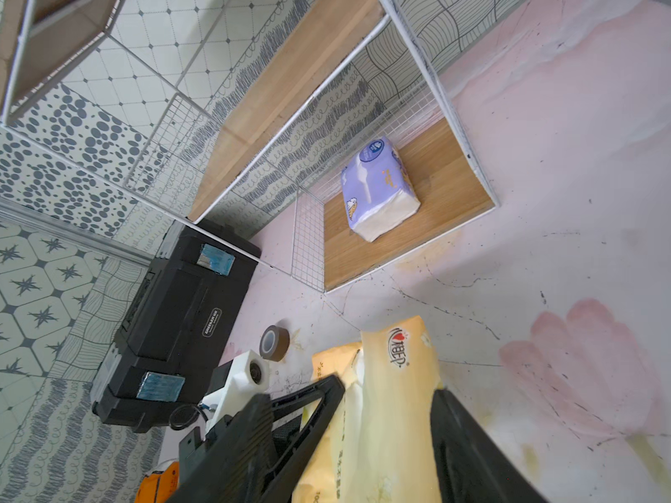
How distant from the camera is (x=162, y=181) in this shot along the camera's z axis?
2.311 ft

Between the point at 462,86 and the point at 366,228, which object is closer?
the point at 366,228

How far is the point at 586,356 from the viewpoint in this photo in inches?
9.21

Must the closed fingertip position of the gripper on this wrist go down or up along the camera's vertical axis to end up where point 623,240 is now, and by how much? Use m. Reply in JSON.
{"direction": "up", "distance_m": 0.058}

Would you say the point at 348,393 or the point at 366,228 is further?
the point at 366,228

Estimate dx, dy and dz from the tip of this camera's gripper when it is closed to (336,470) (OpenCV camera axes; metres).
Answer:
(-0.004, 0.082, 0.088)

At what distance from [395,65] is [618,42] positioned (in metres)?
0.332

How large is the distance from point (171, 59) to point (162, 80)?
0.044 m

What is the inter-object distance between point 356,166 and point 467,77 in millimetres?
243

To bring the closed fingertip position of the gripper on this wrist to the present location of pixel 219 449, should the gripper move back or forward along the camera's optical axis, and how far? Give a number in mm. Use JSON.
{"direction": "back", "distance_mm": 26}

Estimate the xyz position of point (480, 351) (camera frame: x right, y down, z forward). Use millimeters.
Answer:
(155, 99, 293)

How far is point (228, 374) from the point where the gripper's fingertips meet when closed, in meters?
0.199

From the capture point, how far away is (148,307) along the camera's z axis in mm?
587

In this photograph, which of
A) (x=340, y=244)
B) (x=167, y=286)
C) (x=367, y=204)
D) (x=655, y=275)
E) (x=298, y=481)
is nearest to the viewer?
(x=298, y=481)

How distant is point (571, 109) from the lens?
0.322 meters

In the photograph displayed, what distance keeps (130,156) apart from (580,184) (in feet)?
2.682

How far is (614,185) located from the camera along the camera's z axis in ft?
0.868

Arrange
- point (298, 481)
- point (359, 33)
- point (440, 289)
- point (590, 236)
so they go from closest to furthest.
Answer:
1. point (298, 481)
2. point (359, 33)
3. point (590, 236)
4. point (440, 289)

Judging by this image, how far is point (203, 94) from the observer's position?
1.829ft

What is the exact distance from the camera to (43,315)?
0.691 m

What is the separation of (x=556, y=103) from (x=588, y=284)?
0.225 meters

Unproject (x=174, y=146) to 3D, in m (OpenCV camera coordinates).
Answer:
(-0.355, -0.217, 0.638)

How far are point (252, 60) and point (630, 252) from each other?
0.598 meters

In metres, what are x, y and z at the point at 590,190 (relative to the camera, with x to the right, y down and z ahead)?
(0.265, -0.059, 0.277)

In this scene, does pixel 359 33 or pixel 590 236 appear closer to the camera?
pixel 359 33

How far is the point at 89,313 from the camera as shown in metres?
0.756

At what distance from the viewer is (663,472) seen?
0.608ft
